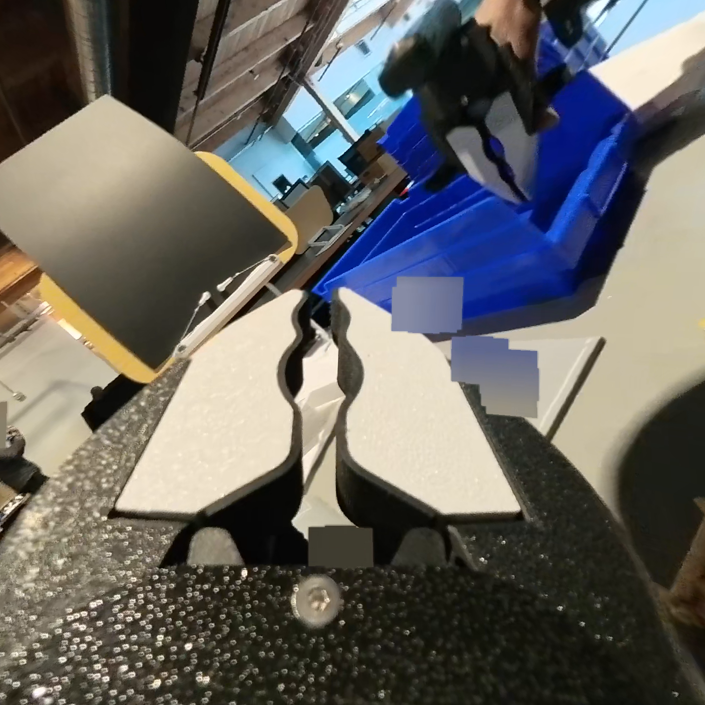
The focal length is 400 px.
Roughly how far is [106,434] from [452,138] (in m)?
0.384

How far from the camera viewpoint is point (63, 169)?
584mm

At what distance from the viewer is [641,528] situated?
0.581ft

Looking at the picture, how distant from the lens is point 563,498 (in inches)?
2.73

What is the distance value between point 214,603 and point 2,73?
13.484 ft

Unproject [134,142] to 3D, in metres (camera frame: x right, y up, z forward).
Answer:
(-0.356, 0.345, 0.608)

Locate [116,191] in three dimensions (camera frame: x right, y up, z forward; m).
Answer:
(-0.367, 0.251, 0.581)

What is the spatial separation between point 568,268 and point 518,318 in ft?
0.186

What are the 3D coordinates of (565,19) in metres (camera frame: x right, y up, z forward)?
(0.170, 0.269, 0.320)

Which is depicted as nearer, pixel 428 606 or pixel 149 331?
pixel 428 606

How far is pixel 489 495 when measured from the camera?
6.9cm

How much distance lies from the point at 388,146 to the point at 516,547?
0.780 meters

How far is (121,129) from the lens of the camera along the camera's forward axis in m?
0.613

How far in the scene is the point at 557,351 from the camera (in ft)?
0.913

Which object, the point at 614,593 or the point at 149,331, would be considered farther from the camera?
the point at 149,331

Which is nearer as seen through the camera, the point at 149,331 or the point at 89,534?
the point at 89,534

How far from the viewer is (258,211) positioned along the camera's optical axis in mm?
617

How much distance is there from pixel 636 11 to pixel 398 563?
1384 mm

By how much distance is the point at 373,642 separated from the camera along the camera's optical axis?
0.048 meters

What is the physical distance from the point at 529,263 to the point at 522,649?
29.9 cm

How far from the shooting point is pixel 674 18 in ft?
2.319
